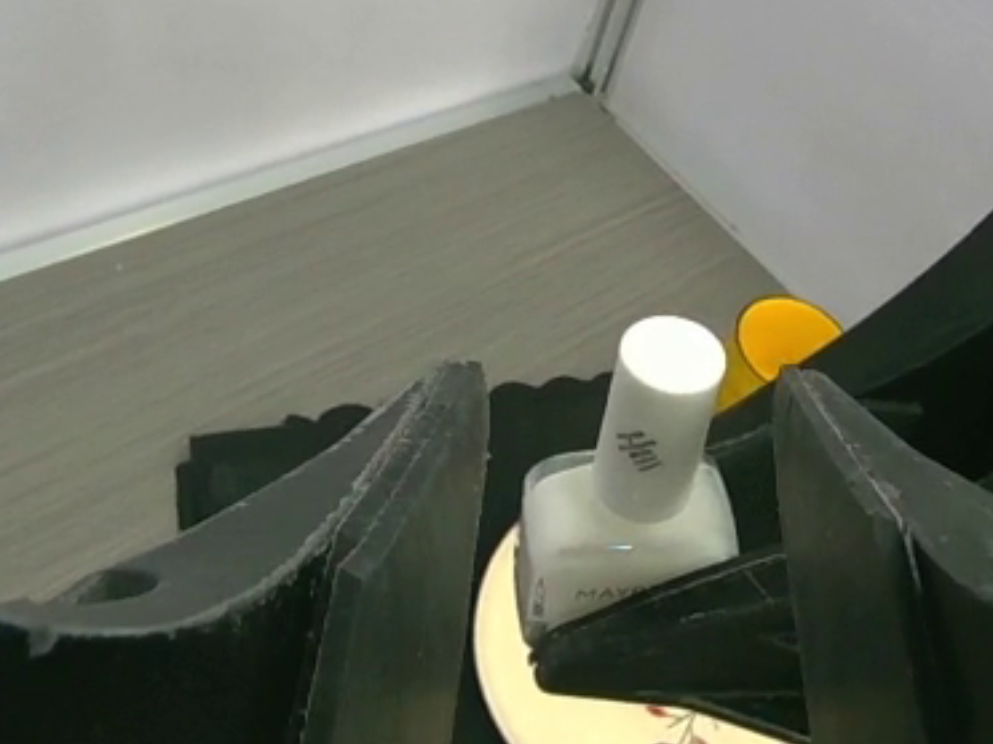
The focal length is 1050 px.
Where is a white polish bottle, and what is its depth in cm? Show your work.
Pixel: (630, 512)
Edges: (525, 483), (715, 470)
Apparent size = sqrt((715 - 525)^2 + (483 - 470)^2) = 190 px
Actual size ≈ 3.3 cm
Distance from the camera = focal length * actual size / apparent size = 1050 * 3.3 / 190 = 18.2 cm
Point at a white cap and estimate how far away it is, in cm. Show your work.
Pixel: (670, 362)
Edges: (609, 407), (706, 431)
Apparent size = sqrt((706 - 609)^2 + (431 - 407)^2) = 100 px
Actual size ≈ 1.5 cm
Distance from the camera = focal length * actual size / apparent size = 1050 * 1.5 / 100 = 15.8 cm
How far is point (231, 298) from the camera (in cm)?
70.8
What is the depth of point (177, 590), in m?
0.07
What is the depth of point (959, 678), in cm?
6.5
